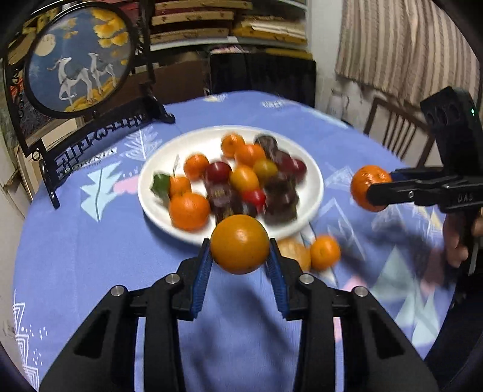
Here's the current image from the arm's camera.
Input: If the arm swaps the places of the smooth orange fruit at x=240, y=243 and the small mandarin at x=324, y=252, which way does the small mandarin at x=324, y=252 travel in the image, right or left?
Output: left
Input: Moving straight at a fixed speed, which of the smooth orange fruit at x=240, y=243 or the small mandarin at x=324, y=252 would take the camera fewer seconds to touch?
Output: the smooth orange fruit
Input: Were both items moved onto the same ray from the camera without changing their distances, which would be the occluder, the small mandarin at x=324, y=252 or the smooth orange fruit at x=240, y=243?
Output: the smooth orange fruit
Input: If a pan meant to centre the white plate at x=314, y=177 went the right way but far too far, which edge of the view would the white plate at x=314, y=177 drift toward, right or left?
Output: left
